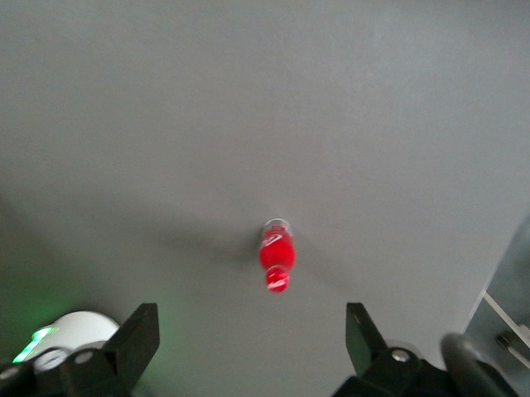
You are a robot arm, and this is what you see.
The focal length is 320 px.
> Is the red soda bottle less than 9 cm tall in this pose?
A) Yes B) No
B
